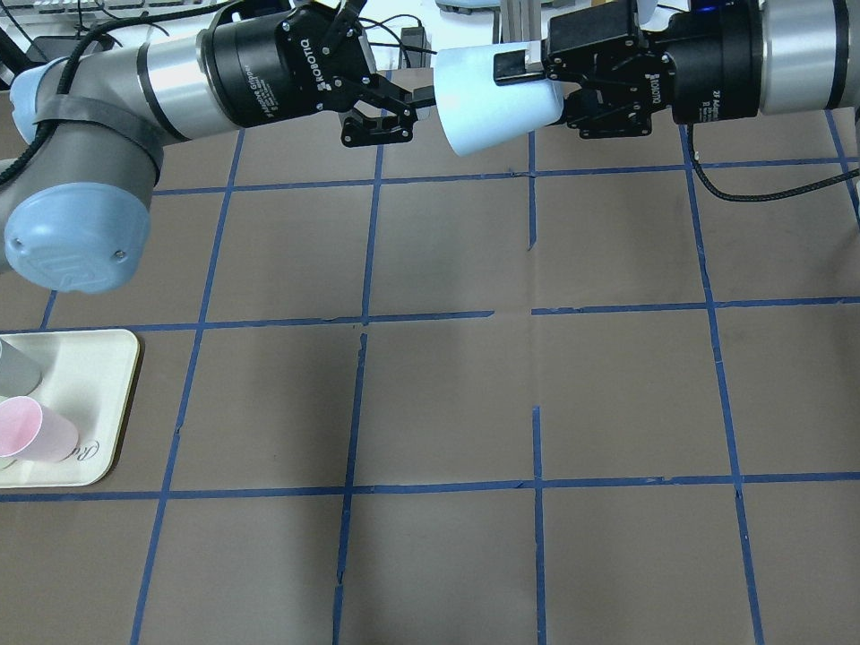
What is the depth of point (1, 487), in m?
0.820
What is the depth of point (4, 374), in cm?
82.3
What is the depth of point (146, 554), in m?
0.775
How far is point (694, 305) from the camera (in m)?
0.875
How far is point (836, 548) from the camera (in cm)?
74.1
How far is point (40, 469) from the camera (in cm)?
82.8
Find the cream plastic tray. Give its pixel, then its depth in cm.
(89, 373), 87.8 cm
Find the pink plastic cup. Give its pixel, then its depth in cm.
(14, 426), 81.0 cm
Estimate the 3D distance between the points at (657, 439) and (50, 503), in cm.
78.4
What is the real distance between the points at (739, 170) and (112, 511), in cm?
99.6
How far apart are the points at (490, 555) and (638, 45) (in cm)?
58.9
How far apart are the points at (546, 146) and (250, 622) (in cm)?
77.6
